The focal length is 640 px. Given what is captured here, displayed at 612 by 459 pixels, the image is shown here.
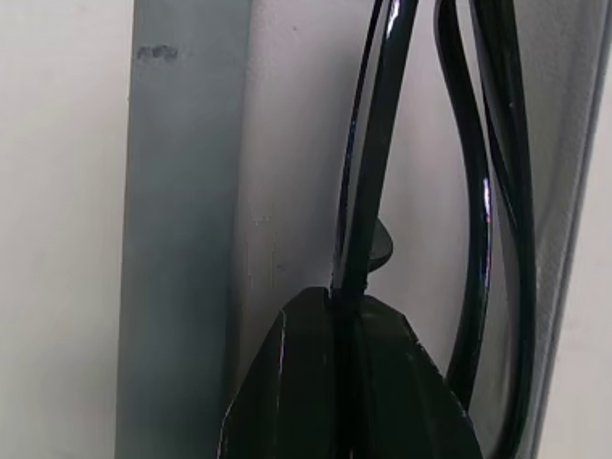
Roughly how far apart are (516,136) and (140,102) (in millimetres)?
78

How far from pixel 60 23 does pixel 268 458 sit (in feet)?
0.35

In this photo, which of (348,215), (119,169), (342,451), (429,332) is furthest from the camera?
(429,332)

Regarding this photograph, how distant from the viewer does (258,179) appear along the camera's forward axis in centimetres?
15.8

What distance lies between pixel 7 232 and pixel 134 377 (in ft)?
0.14

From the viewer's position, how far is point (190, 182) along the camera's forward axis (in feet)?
0.43

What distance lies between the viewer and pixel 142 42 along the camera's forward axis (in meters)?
0.13

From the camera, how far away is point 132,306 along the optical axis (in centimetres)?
14.1

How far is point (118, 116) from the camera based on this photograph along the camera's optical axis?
0.477 ft

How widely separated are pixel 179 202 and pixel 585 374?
147mm

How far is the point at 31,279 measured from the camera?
145mm

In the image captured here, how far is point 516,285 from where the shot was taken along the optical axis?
5.09 inches

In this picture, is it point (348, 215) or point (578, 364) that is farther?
point (578, 364)

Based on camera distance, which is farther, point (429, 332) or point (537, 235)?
point (429, 332)

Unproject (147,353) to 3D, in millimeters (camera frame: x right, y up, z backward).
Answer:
(-35, -28, -139)

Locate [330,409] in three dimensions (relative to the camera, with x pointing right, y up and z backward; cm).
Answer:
(0.3, -2.5, -8.9)

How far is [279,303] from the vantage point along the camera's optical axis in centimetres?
16.7

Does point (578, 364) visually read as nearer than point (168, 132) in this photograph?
No

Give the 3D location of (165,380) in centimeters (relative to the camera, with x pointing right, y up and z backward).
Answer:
(-3.1, -3.3, -13.7)

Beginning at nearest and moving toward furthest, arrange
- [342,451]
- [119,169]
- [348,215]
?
[342,451]
[348,215]
[119,169]

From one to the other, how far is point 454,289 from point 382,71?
88mm

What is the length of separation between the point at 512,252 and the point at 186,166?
69 mm

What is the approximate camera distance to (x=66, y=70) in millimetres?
140
